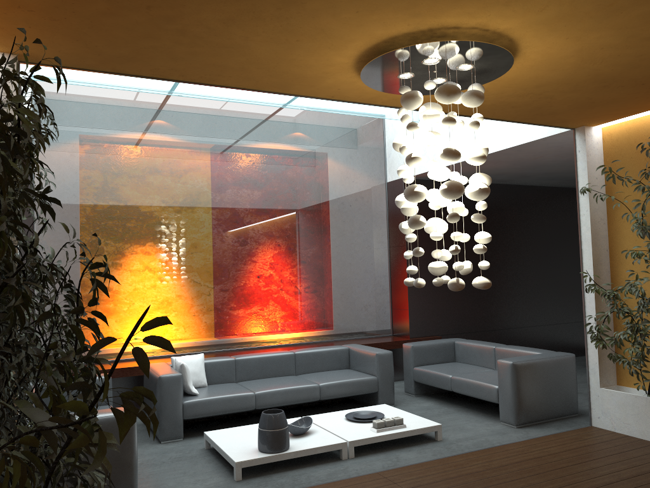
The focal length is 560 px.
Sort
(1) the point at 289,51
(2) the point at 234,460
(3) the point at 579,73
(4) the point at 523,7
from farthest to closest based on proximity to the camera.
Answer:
(2) the point at 234,460
(3) the point at 579,73
(1) the point at 289,51
(4) the point at 523,7

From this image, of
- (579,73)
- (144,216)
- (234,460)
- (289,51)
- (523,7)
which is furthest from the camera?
(144,216)

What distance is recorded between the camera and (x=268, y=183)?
804 cm

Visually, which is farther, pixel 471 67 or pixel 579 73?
pixel 579 73

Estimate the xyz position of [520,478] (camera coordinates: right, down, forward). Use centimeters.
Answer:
(148, 177, 426)

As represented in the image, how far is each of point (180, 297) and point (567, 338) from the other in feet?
21.9

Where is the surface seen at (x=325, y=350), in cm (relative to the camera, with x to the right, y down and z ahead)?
(1, 134, 708)

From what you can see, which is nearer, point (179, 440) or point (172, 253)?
point (179, 440)

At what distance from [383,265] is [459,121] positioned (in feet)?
16.6

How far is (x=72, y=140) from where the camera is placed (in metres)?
6.93

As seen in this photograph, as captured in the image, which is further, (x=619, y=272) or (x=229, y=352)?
(x=229, y=352)

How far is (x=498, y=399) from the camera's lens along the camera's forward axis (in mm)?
5835

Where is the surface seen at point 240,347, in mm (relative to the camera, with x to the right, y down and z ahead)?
(-1152, 1422, 7712)

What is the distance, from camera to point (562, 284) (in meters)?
9.85

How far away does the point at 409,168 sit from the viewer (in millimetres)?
3899

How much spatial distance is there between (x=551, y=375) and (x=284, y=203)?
4203mm

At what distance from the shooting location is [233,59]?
363 centimetres

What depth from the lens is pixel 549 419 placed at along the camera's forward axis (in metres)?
5.83

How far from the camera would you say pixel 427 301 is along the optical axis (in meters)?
8.55

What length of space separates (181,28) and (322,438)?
3548 mm

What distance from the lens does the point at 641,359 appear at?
5108 millimetres

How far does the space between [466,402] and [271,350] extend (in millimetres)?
2600

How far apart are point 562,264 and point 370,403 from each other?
503 cm
